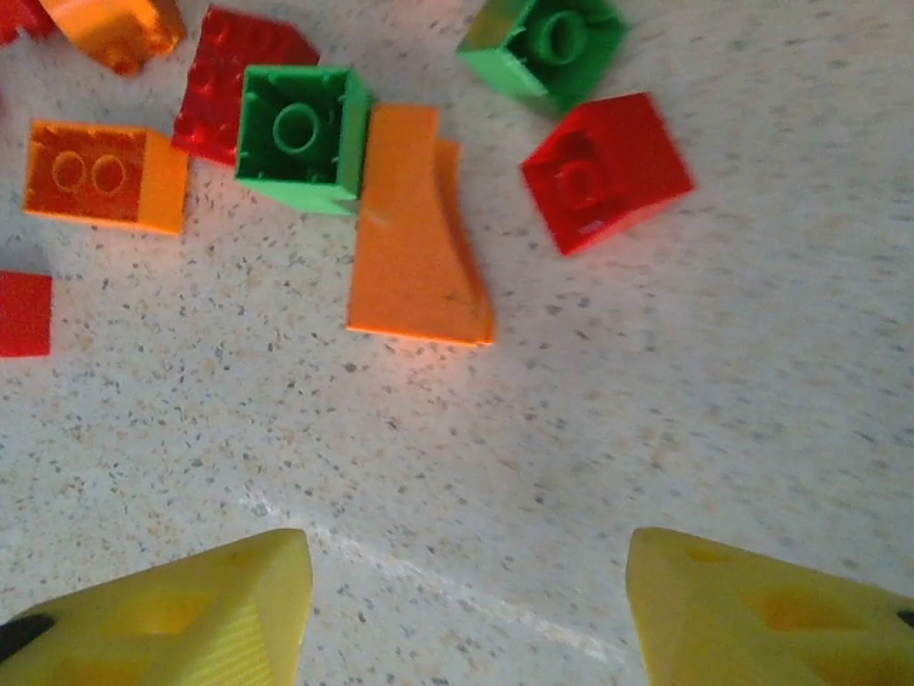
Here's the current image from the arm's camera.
Query: If the arm on the image's right takes whichever of the two is further right, which does it take, the orange lego near 93,175 or the green brick near 306,115?
Result: the green brick
Query: With a barrier placed midway between the green brick near 306,115 and the orange lego near 93,175, which side of it in the image, right or left, would the arm reach to grab the orange lego near 93,175?
Result: left
